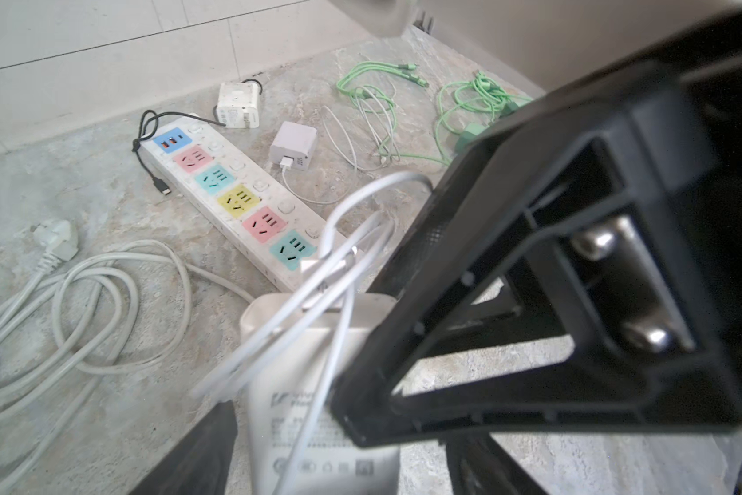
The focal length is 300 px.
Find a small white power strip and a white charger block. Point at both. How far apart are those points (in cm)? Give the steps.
Small white power strip: pixel (269, 223), depth: about 31.0 cm
White charger block: pixel (295, 140), depth: about 38.4 cm
Difference across the image: about 10.6 cm
Depth difference = 38.4 - 31.0 = 7.4 cm
Distance = sqrt(difference across the image^2 + depth difference^2) = sqrt(10.6^2 + 7.4^2) = 12.9 cm
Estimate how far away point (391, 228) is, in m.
0.099
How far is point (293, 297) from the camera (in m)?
0.081
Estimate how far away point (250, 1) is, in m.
0.462
